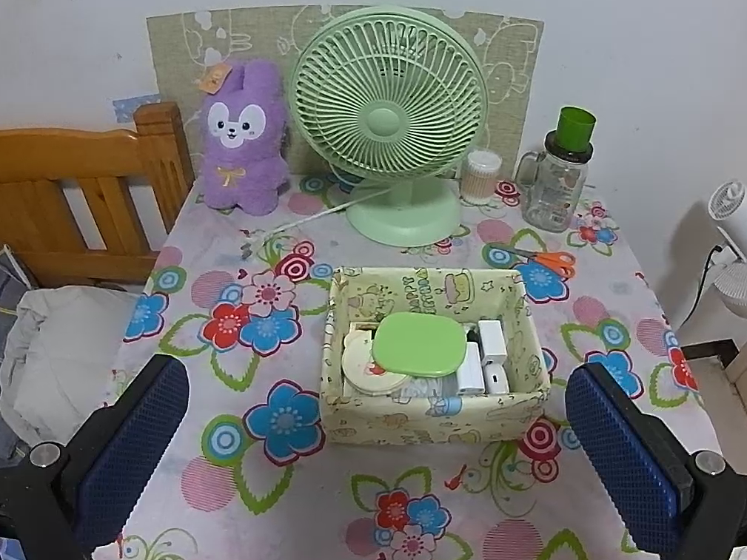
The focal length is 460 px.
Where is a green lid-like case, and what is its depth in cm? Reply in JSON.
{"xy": [418, 343], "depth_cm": 44.0}
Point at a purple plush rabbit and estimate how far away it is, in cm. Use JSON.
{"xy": [244, 140], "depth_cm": 61.7}
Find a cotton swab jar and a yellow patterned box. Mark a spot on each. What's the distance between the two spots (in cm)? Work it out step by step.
Cotton swab jar: at (480, 177), depth ≈ 68.1 cm
Yellow patterned box: at (432, 417), depth ≈ 35.8 cm
Gap across the image ≈ 26.4 cm
Depth gap = 68.1 - 35.8 = 32.3 cm
Straight-line distance = sqrt(gap across the image^2 + depth gap^2) = sqrt(26.4^2 + 32.3^2) = 41.7 cm
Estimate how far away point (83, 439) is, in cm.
7.1
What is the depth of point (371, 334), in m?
0.47
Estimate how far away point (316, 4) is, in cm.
58.5
